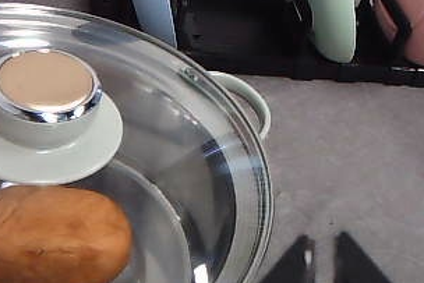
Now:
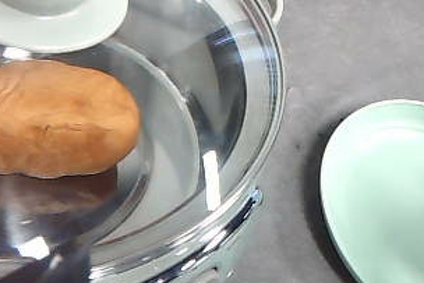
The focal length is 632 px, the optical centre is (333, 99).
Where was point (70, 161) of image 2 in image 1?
[63, 282]
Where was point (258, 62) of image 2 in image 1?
[247, 177]
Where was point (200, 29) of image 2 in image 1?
[193, 144]
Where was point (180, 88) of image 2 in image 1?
[173, 202]
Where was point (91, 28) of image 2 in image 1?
[87, 159]
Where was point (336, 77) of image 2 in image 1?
[326, 180]
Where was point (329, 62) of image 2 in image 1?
[319, 165]
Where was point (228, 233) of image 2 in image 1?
out of view
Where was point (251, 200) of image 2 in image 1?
out of view
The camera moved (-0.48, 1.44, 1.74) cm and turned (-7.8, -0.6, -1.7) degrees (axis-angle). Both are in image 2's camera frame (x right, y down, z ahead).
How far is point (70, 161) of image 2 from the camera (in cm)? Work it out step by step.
Same point in image 1: (63, 282)
Lens distortion: small
Without the rotation = (63, 282) rotated by (7.8, 0.6, 1.7) degrees = (74, 184)
Parallax in y = 184 − 161 = 23 px
Pixels from centre = 184 − 99 = 85 px
Depth = (focal length × move down − pixels from centre × move ahead) ÷ parallax = (632 × 1.44 − 85 × 1.74) ÷ 23 = (910.08 − 147.9) ÷ 23 = 762.18 ÷ 23 = 33.1 cm
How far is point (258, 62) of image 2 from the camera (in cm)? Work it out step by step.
Same point in image 1: (247, 177)
Lens distortion: small
Without the rotation = (247, 177) rotated by (7.8, 0.6, 1.7) degrees = (253, 88)
Parallax in y = 88 − 62 = 26 px
Pixels from centre = 88 − 99 = -11 px
Depth = (focal length × move down − pixels from centre × move ahead) ÷ parallax = (632 × 1.44 − (-11) × 1.74) ÷ 26 = (910.08 − (-19.14)) ÷ 26 = 929.22 ÷ 26 = 35.7 cm
